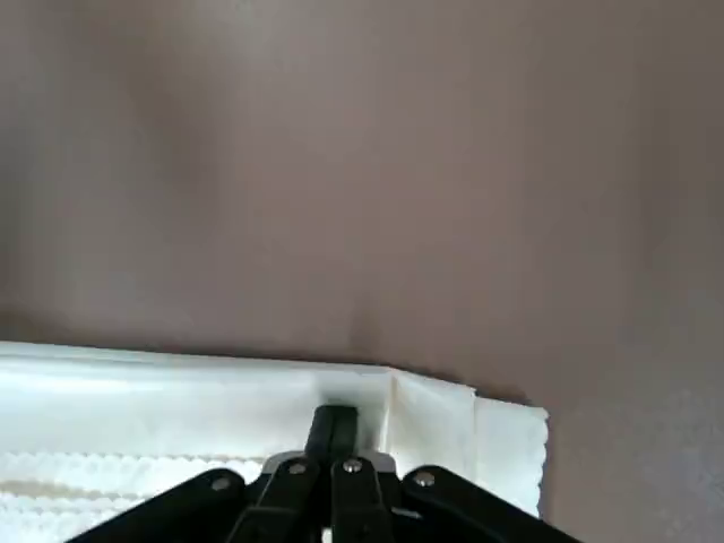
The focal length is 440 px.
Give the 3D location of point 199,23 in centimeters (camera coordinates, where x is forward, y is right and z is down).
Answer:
(17.3, -6.5, -10.0)

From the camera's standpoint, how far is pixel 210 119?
169 mm

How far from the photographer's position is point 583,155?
15.5cm

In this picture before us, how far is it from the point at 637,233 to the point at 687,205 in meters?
0.019

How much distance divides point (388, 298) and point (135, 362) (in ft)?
0.310

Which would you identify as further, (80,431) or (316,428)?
(80,431)

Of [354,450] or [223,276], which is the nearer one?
[354,450]

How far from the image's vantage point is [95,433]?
15.7cm

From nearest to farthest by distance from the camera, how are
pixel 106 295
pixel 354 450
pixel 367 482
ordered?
pixel 367 482
pixel 354 450
pixel 106 295

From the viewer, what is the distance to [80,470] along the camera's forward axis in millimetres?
157

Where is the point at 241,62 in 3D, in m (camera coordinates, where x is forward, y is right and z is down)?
(0.170, -0.048, -0.082)

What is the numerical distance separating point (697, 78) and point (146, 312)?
217mm

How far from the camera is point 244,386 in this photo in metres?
0.154

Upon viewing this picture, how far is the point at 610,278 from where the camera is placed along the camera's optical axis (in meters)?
0.151

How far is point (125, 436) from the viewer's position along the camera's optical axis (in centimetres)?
15.7

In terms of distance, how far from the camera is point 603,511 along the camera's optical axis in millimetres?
145

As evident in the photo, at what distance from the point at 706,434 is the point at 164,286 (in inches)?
7.73
